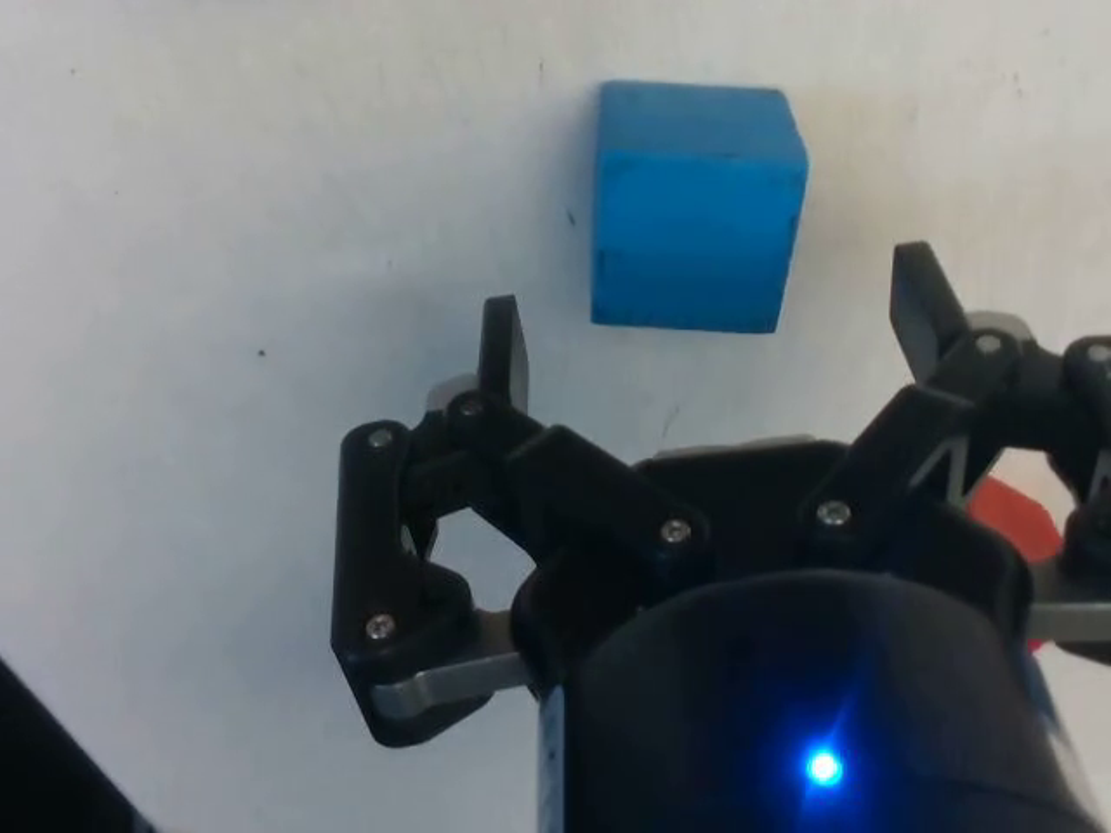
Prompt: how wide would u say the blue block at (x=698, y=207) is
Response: Close to 0.05 metres.

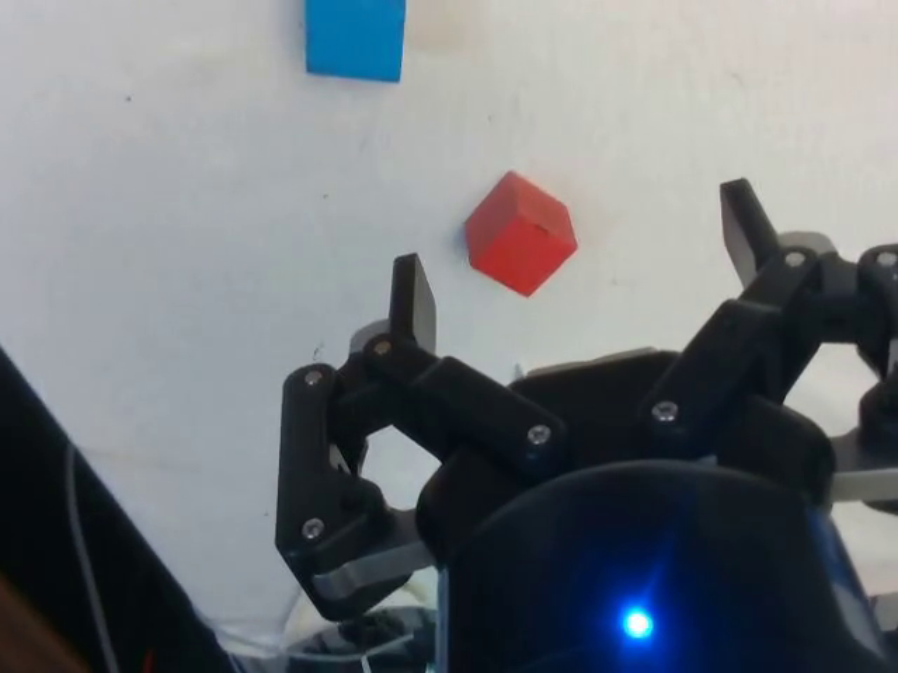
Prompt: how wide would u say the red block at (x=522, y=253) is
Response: Close to 0.07 metres.

